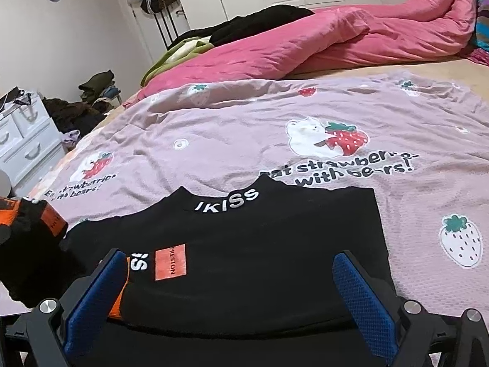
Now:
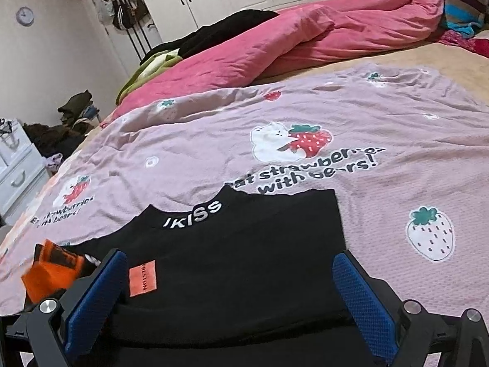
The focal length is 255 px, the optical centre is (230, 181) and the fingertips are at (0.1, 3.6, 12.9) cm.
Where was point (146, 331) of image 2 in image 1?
[173, 318]
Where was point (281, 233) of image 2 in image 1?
[321, 227]
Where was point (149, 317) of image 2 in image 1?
[177, 304]
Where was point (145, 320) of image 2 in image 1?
[173, 307]
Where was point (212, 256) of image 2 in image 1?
[248, 244]
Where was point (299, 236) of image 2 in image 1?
[340, 231]
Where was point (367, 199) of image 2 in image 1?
[404, 201]
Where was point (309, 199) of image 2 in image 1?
[348, 196]
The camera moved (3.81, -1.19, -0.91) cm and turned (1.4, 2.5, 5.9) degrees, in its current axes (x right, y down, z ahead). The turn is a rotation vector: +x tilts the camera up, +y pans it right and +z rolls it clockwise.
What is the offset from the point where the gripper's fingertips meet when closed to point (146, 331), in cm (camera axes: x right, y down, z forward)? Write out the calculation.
Same point in image 1: (173, 318)
Lens distortion: too large to triangulate
Depth ≈ 22.3 cm
Right of the camera ≈ -8.8 cm
Down from the camera ≈ 15.6 cm
Offset = (right, down, depth) − fingertips = (-8.8, 15.6, 22.3) − (0.1, 3.6, 12.9) = (-8.9, 12.0, 9.4) cm
Between the fingers? no
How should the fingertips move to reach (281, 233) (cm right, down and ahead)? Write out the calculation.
Same point in image 1: (321, 227)
Lens distortion: too large to triangulate
Depth ≈ 27.9 cm
Right of the camera ≈ 5.7 cm
Down from the camera ≈ 5.8 cm
Offset = (right, down, depth) − fingertips = (5.7, 5.8, 27.9) − (0.1, 3.6, 12.9) = (5.6, 2.2, 15.0) cm
Between the fingers? no
